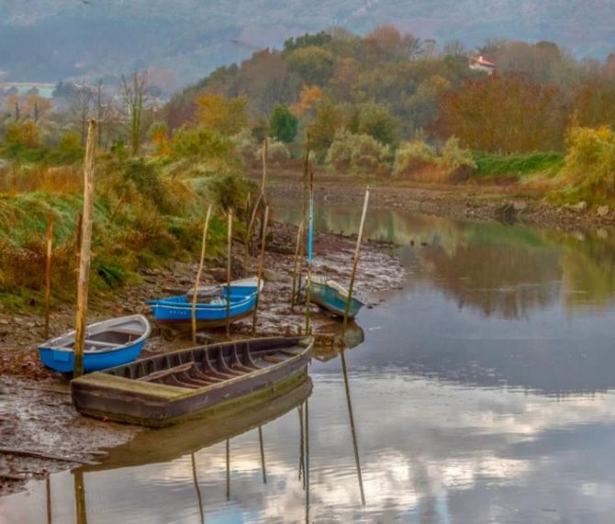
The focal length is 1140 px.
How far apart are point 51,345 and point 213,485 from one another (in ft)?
15.9

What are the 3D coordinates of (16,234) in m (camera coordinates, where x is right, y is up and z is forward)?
(-6.85, 0.65, 26.86)

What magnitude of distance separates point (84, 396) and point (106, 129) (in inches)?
2493

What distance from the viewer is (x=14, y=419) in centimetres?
1788

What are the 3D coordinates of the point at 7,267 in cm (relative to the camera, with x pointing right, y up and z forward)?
(-646, -12, 2456)

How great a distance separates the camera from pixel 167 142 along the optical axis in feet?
201

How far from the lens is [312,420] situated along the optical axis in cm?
2016

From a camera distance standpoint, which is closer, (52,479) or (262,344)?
(52,479)

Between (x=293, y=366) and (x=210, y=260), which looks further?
(x=210, y=260)

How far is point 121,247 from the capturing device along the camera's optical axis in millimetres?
30000

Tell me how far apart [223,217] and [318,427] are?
21787mm

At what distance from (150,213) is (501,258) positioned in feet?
58.9

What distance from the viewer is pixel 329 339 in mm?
26453

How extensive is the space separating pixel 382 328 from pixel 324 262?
10.5 metres

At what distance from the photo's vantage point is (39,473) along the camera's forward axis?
15.9 meters

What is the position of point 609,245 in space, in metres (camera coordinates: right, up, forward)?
(14.04, 0.77, 53.03)

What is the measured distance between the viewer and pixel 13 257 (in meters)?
24.9

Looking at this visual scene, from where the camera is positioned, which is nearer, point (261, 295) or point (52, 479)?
point (52, 479)

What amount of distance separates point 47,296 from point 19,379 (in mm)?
2064

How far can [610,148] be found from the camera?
6894cm

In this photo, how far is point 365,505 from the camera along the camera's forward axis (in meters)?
15.7

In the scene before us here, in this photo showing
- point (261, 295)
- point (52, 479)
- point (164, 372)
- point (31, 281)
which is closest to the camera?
point (52, 479)

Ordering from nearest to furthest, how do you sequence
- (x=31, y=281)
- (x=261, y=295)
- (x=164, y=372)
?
(x=164, y=372) < (x=31, y=281) < (x=261, y=295)
